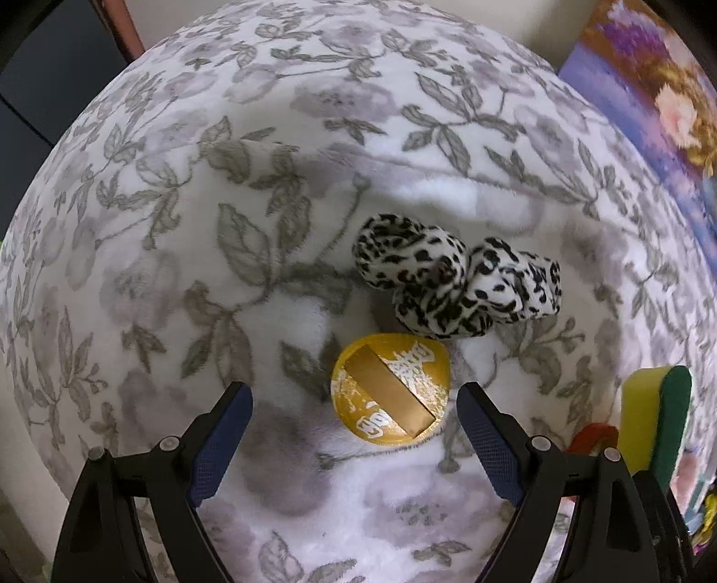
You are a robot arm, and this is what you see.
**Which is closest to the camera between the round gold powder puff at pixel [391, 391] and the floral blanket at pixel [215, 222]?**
The round gold powder puff

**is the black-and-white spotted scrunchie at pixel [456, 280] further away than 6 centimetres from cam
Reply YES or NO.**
YES

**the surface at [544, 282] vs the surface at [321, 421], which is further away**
The surface at [321, 421]

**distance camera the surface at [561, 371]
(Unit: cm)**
13.1 centimetres

